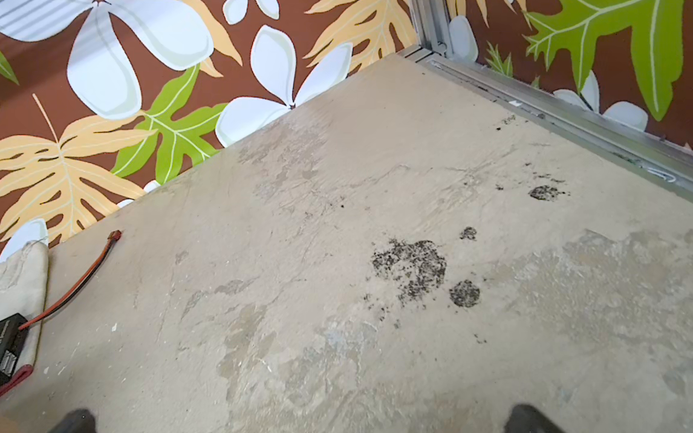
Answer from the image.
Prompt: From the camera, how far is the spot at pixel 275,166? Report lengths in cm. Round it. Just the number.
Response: 46

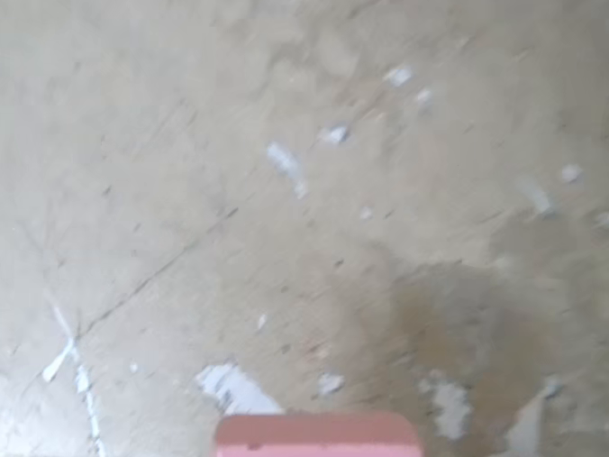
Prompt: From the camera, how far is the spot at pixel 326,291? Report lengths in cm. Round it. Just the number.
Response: 14

